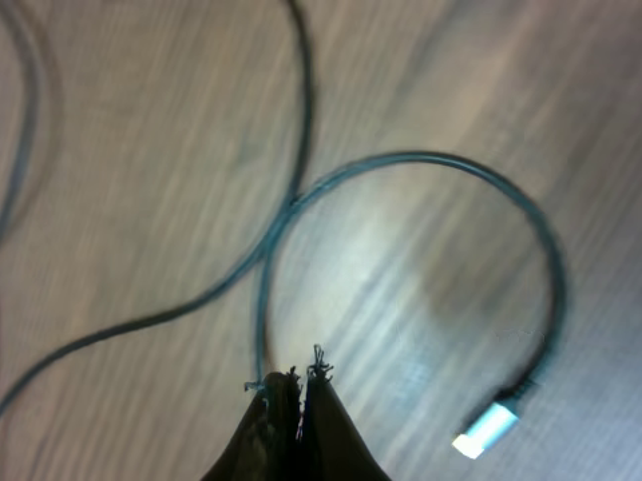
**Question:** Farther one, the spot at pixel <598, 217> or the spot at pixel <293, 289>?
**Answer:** The farther one is the spot at pixel <293, 289>.

